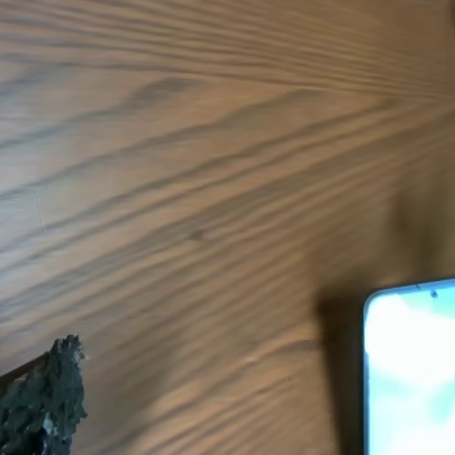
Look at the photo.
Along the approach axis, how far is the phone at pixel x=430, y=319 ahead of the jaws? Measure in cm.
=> 11.1 cm
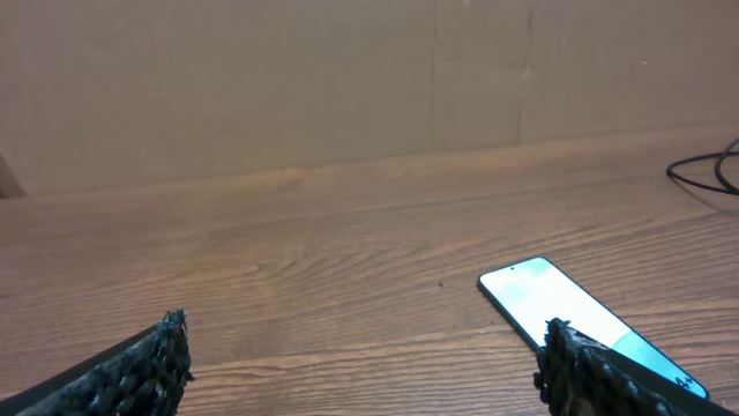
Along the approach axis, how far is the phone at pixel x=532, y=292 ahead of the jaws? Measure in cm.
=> 18.8 cm
